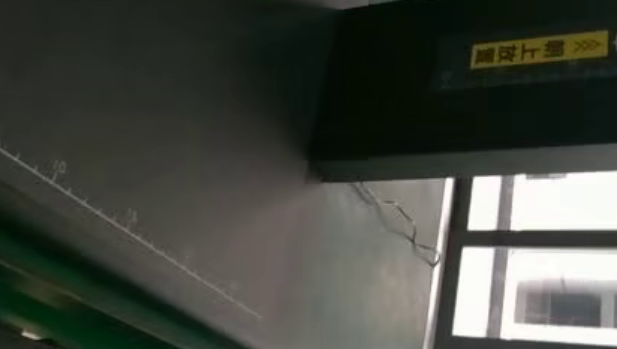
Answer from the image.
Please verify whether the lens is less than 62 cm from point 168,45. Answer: yep
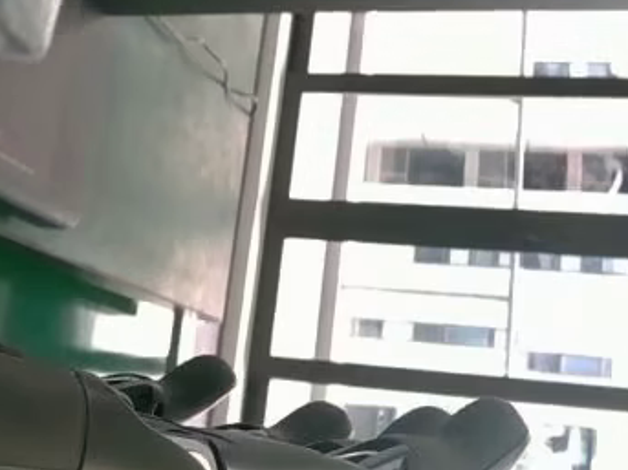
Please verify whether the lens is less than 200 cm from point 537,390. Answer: yep
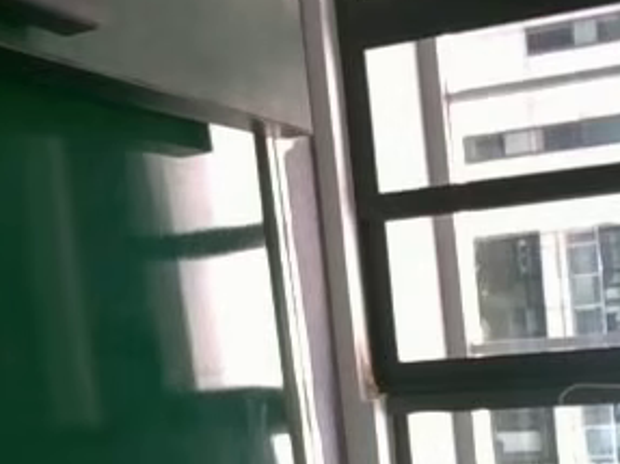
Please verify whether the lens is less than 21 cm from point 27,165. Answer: nope
